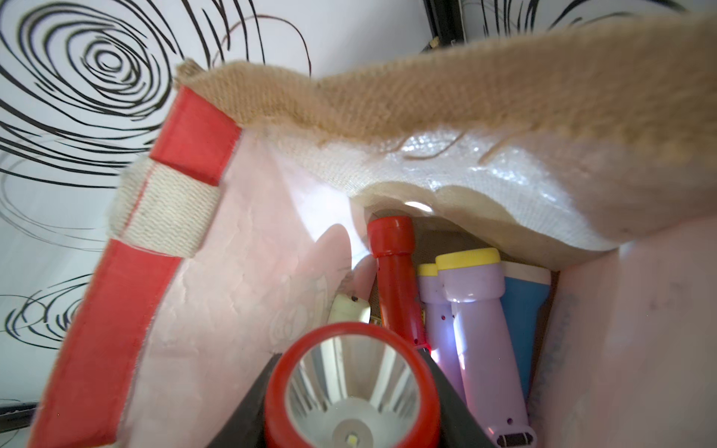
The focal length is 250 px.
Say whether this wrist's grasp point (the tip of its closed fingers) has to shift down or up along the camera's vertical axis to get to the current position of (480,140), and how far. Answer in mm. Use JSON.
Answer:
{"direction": "up", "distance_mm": 72}

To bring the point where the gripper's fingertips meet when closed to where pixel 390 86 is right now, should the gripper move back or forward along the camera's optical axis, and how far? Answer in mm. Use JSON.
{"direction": "back", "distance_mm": 37}

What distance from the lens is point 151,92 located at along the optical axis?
0.900 feet

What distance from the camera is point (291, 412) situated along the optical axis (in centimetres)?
6.6

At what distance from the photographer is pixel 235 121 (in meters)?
0.119

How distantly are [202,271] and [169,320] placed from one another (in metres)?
0.032

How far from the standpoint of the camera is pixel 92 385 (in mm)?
120

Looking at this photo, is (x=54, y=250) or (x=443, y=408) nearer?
(x=443, y=408)

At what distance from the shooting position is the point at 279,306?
20.3 centimetres

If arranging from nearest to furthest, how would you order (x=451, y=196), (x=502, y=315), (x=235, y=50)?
(x=451, y=196)
(x=502, y=315)
(x=235, y=50)

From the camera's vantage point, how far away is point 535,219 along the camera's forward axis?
0.399 feet

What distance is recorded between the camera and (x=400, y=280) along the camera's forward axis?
22.6 cm

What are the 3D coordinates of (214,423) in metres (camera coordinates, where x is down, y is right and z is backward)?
(0.122, -0.089, -0.163)

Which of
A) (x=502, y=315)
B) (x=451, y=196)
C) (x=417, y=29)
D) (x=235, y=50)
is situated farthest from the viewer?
(x=417, y=29)

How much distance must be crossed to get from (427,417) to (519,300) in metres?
0.161

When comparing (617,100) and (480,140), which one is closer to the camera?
(617,100)

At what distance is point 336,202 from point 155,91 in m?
0.244

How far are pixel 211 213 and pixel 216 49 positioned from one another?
0.231 m

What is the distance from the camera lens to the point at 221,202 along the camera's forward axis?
5.26 inches

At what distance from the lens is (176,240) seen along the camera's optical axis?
12.6 cm

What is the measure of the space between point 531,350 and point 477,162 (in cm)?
17.6

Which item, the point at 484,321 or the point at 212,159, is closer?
the point at 212,159

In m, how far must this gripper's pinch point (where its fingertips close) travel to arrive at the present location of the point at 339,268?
0.152

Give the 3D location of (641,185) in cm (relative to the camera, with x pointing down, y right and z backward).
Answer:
(-0.9, 7.1, -6.1)

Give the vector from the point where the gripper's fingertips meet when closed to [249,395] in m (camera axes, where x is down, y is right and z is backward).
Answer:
(-0.005, -0.030, 0.024)

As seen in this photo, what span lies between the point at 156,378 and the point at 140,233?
81 mm

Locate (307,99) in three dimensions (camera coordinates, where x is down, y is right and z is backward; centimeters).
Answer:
(-3.5, -1.3, -7.5)
